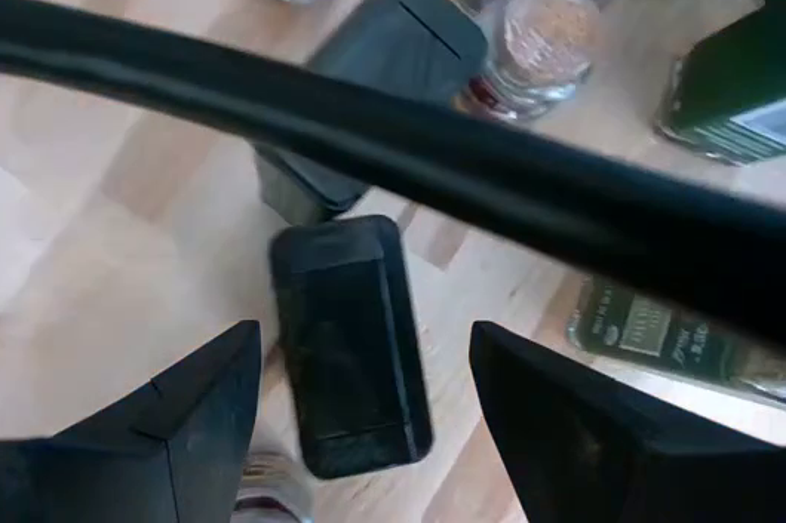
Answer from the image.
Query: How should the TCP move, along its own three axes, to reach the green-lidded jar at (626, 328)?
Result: right by 9.5 cm, down by 2.5 cm, forward by 5.1 cm
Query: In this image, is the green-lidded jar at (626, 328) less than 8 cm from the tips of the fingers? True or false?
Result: false
